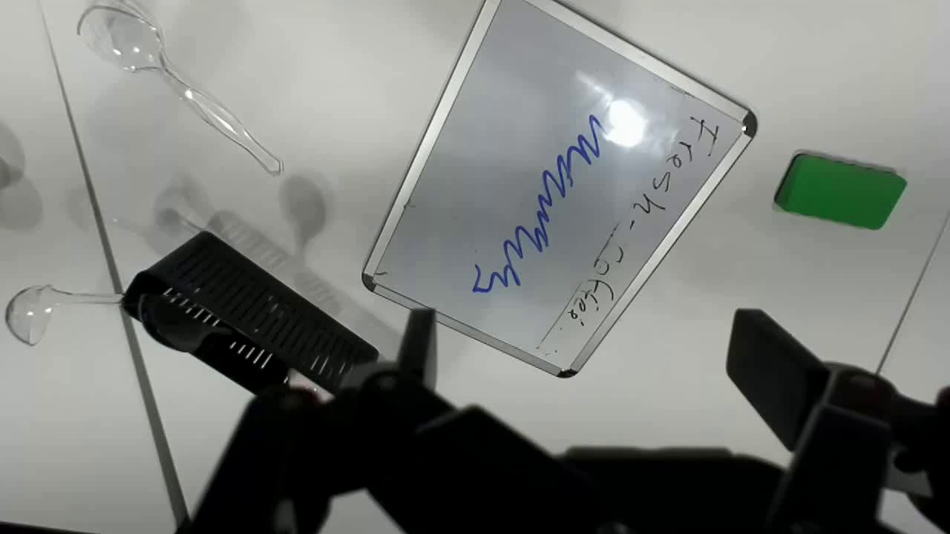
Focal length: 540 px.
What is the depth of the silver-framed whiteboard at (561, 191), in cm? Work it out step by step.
Actual size ≈ 36.1 cm
Endpoints: (491, 345), (630, 44)
Size in pixels = √((630 − 491)² + (345 − 44)²) = 332 px
Distance from the camera = focal length × actual size / size in pixels = 540 × 36.1 / 332 = 58.7 cm
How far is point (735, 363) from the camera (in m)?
0.163
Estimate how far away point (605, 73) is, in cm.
51.2
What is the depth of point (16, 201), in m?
0.636
